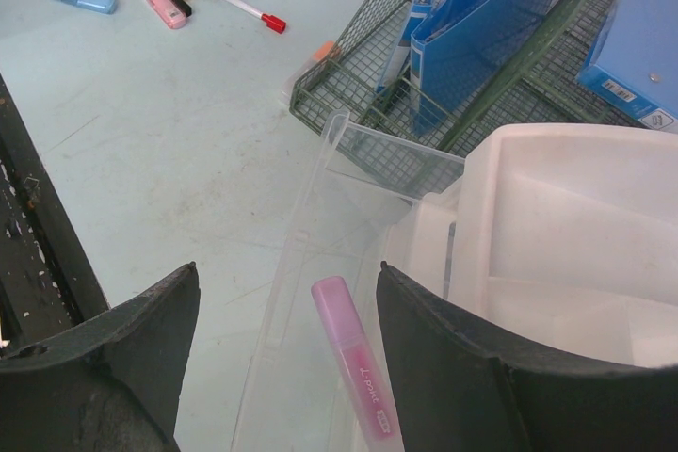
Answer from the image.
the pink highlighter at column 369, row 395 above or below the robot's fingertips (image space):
Below
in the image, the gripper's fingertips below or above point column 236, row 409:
Above
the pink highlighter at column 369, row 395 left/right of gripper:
Right
